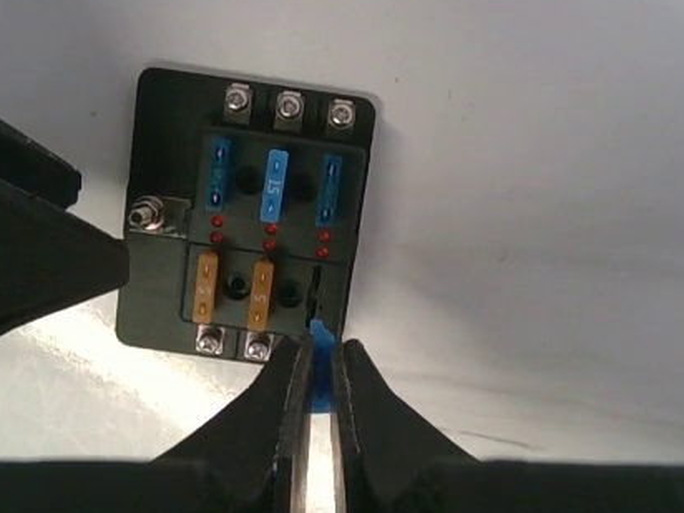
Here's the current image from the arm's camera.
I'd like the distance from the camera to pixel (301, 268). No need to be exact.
20 cm from the camera.
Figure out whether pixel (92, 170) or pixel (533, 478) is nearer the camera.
It looks like pixel (533, 478) is nearer.
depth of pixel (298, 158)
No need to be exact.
I'd estimate 19 cm.
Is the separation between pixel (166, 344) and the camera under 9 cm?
no
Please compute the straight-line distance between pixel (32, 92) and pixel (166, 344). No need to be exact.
Roughly 9 cm.
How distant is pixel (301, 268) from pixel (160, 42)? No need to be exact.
They're about 8 cm apart.
